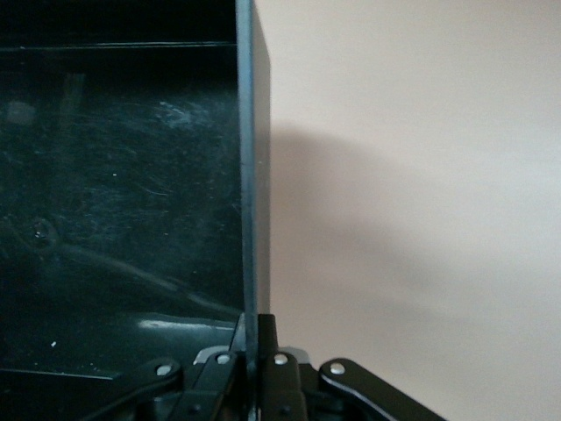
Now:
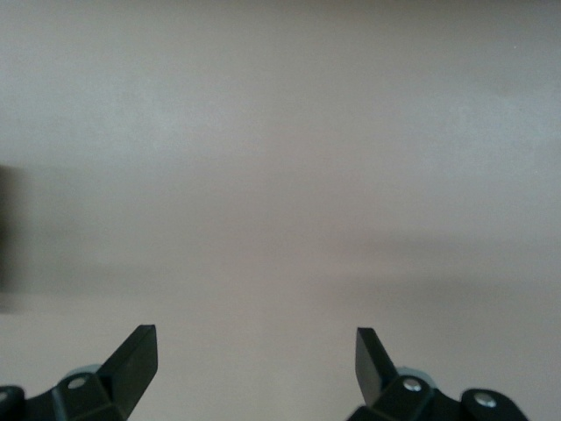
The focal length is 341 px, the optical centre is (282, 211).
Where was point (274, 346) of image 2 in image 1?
out of view
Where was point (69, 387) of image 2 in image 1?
on the gripper
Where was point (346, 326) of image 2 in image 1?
out of view
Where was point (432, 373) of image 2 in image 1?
out of view
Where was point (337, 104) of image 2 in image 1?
out of view
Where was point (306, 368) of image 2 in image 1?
out of view
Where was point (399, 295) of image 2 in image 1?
out of view
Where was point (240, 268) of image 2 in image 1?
[388, 369]
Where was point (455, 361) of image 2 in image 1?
out of view
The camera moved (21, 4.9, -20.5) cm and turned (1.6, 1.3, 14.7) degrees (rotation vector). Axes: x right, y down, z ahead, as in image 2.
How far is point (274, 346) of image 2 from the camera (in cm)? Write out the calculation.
In image 1: out of view, so can't triangulate
Depth by eye ≈ 56.9 cm
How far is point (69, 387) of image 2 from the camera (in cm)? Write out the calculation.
In image 1: it moves with the camera, so can't triangulate
Depth by eye ≈ 10.3 cm
